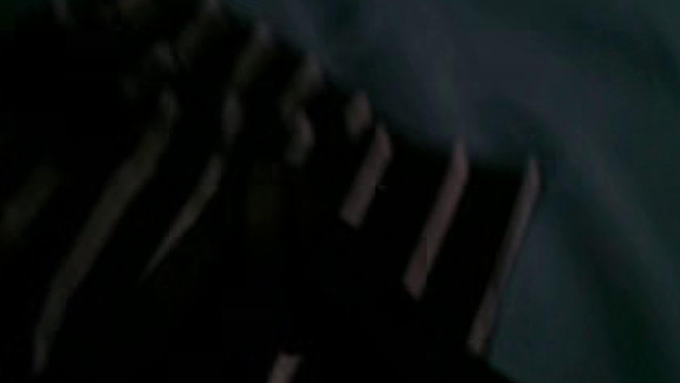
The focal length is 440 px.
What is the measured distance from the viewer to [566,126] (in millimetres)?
212

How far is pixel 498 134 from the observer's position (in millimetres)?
208

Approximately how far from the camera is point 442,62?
215 mm

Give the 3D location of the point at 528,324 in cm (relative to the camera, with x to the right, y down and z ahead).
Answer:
(7.4, 5.4, 18.8)

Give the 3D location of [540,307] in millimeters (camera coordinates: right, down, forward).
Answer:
(79, 47, 190)

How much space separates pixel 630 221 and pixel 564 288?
4.1 centimetres

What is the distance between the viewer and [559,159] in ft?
0.68

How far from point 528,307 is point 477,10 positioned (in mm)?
136

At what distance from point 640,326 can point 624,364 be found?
0.02m

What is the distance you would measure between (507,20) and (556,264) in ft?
0.37

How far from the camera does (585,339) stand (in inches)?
7.42

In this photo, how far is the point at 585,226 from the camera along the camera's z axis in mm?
201

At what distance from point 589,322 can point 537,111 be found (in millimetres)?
91

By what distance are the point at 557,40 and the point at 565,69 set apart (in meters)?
0.01

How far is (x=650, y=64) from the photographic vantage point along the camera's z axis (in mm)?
225

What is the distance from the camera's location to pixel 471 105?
0.21 m

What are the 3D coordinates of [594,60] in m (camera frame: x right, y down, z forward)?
(0.113, -0.058, 0.222)

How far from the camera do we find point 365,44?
213mm
